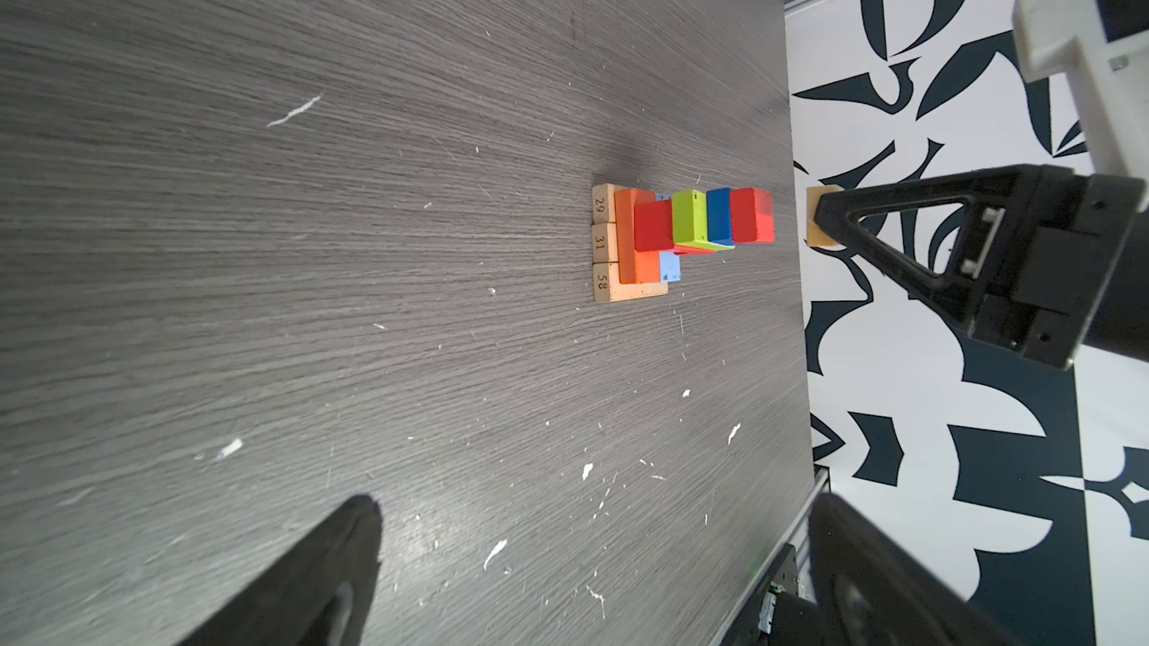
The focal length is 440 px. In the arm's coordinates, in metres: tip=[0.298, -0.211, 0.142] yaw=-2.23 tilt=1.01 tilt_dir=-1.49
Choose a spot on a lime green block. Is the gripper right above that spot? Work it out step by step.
Lime green block: at (689, 205)
Where the gripper would land: (339, 440)
Error right in the image ≈ 0.157 m
Error up in the image ≈ 0.109 m
Image right, in the arm's axes = (cos(yaw), sin(yaw)) = (cos(-2.23), sin(-2.23)) = (-0.612, -0.790)
Image up, in the arm's axes = (-sin(yaw), cos(yaw)) = (0.790, -0.612)
Move = error right × image right + error up × image up = 0.157 × (-0.612, -0.790) + 0.109 × (0.790, -0.612) = (-0.010, -0.191) m
Goal = tip + move = (0.298, -0.211) + (-0.010, -0.191) = (0.288, -0.402) m
Length of the move = √((-0.010)² + (-0.191)²) = 0.191 m
Lined up (within 0.02 m)? 0.191 ≥ 0.02, so no
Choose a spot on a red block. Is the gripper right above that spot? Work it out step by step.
Red block: at (751, 202)
Where the gripper would land: (339, 440)
Error right in the image ≈ 0.180 m
Error up in the image ≈ 0.110 m
Image right, in the arm's axes = (cos(yaw), sin(yaw)) = (cos(-2.23), sin(-2.23)) = (-0.612, -0.790)
Image up, in the arm's axes = (-sin(yaw), cos(yaw)) = (0.790, -0.612)
Move = error right × image right + error up × image up = 0.180 × (-0.612, -0.790) + 0.110 × (0.790, -0.612) = (-0.023, -0.210) m
Goal = tip + move = (0.298, -0.211) + (-0.023, -0.210) = (0.275, -0.421) m
Length of the move = √((-0.023)² + (-0.210)²) = 0.211 m
Lined up (within 0.02 m)? 0.211 ≥ 0.02, so no
